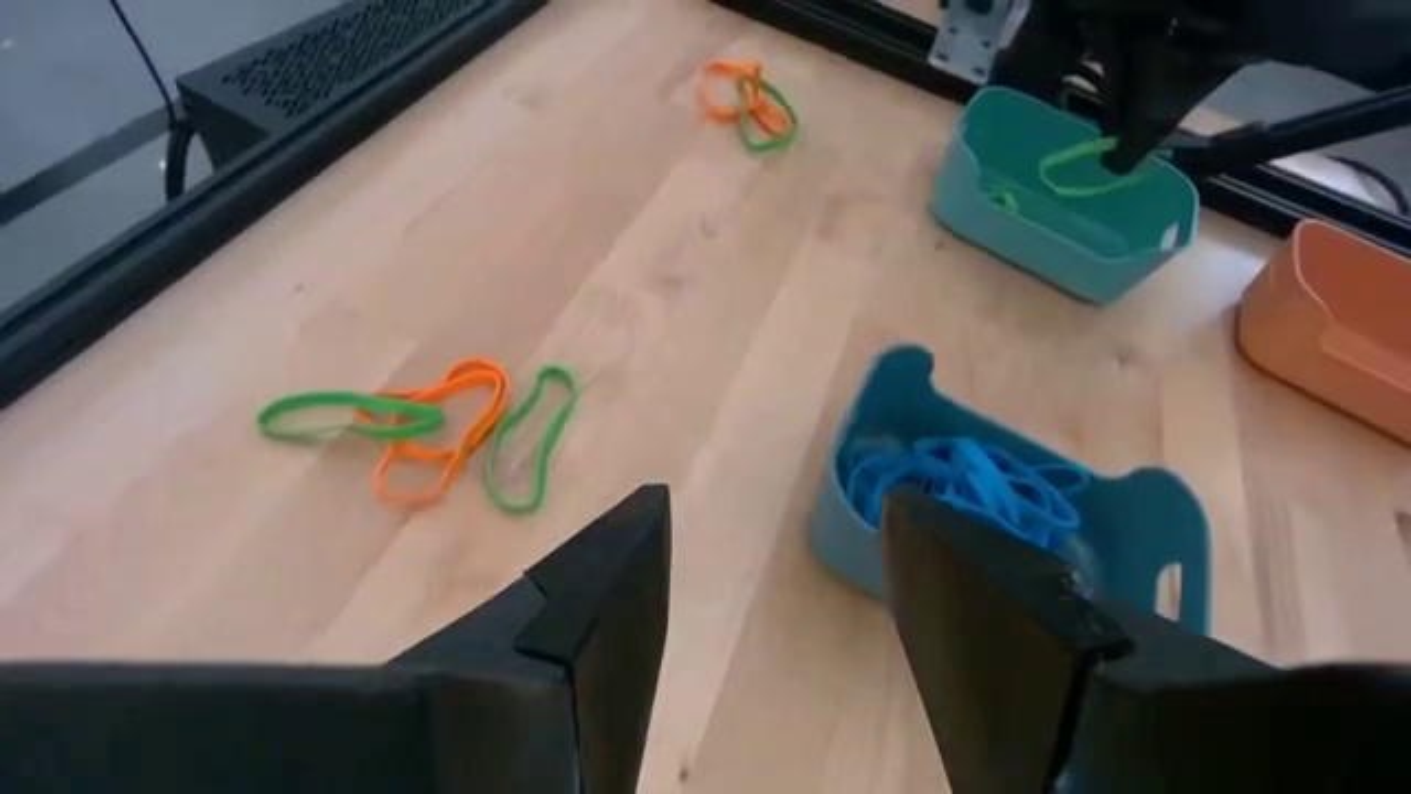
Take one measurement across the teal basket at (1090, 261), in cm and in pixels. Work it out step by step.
Actual size ≈ 14.4 cm
Edges: (950, 145), (1174, 254)
Apparent size = √((1174 − 950)² + (254 − 145)²) = 249 px
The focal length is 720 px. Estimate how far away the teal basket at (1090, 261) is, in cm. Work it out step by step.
Distance from the camera = focal length × actual size / apparent size = 720 × 14.4 / 249 = 41.6 cm
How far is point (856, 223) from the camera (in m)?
0.46
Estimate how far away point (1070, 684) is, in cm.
6.0
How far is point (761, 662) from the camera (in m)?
0.28
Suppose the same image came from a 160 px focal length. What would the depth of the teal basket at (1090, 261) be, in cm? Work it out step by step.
Distance from the camera = focal length × actual size / apparent size = 160 × 14.4 / 249 = 9.3 cm
